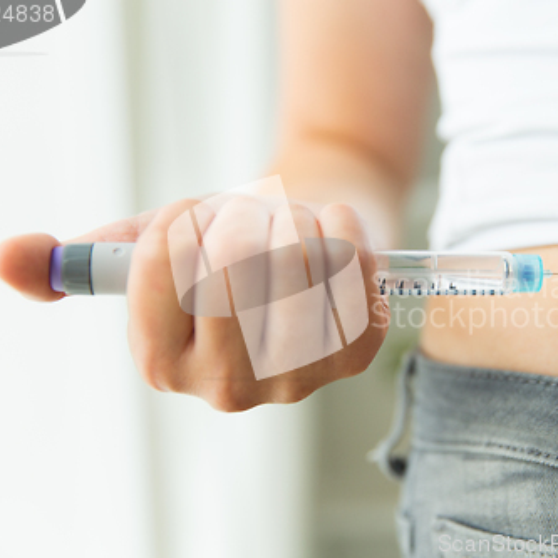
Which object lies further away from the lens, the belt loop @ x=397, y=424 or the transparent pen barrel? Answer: belt loop
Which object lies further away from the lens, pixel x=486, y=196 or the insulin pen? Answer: pixel x=486, y=196
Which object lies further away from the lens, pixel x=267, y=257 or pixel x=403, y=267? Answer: pixel x=403, y=267
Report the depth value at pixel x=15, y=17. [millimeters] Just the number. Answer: 175
